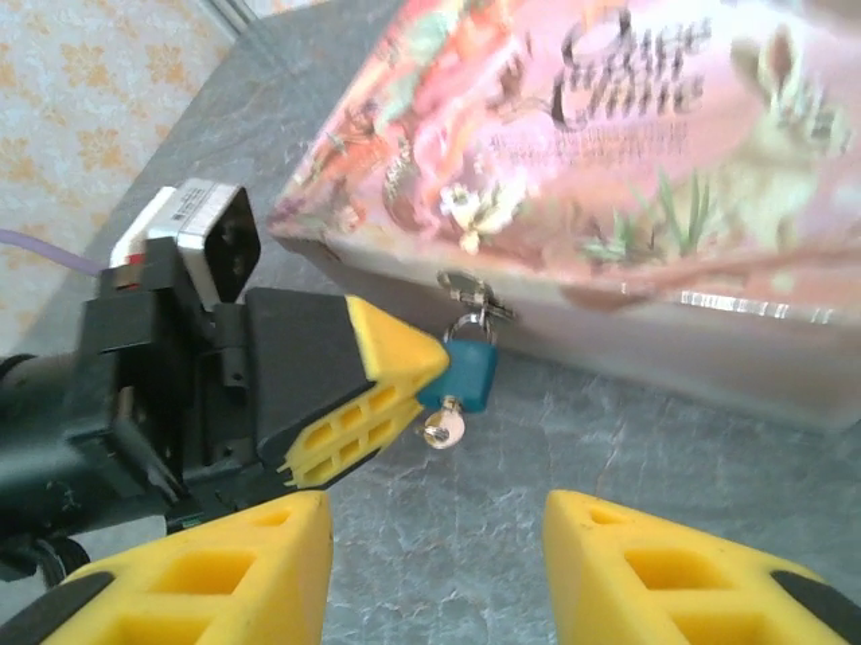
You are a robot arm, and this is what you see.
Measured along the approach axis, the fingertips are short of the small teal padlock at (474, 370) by 9.3 cm.
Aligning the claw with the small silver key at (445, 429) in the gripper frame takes 0.3 cm to the right and 4.6 cm down.
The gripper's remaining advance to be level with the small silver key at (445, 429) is 8.4 cm.
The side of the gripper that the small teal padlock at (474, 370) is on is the right.
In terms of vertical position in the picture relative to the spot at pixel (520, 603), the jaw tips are further up.
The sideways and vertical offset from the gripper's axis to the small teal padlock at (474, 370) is 1.3 cm to the right and 2.7 cm down.
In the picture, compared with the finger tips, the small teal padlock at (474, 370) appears higher.
